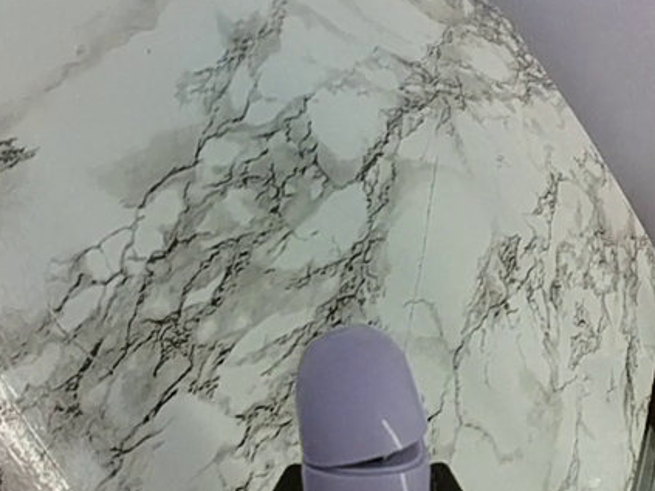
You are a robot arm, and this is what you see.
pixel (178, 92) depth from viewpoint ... 22.3 centimetres
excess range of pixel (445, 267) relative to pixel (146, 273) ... 10.6 centimetres
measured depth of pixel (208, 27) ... 24.9 centimetres
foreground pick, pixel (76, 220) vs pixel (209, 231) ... pixel (76, 220)
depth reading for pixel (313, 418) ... 7.6 centimetres
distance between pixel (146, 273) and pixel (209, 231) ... 3.4 centimetres
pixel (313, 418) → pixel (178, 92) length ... 18.6 centimetres
